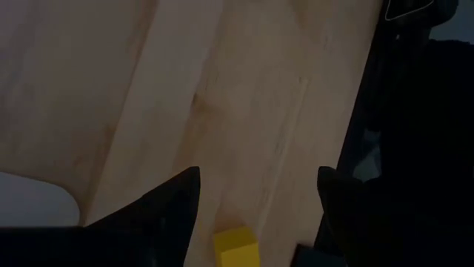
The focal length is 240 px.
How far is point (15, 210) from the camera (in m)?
0.158
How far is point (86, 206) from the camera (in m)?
0.171
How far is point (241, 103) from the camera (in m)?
0.201
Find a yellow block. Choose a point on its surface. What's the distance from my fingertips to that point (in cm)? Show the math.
Where the fingertips would meet: pixel (261, 177), depth ≈ 11.0 cm
Yellow block: pixel (235, 248), depth ≈ 17.3 cm
Ahead = object depth - fingertip depth = 17.3 - 11.0 = 6.3 cm
Right of the fingertips ≈ -1.2 cm
Down from the fingertips ≈ 6.3 cm
Total distance = sqrt(ahead^2 + right^2 + down^2) = sqrt(6.3^2 + (-1.2)^2 + 6.3^2) = 9.0 cm
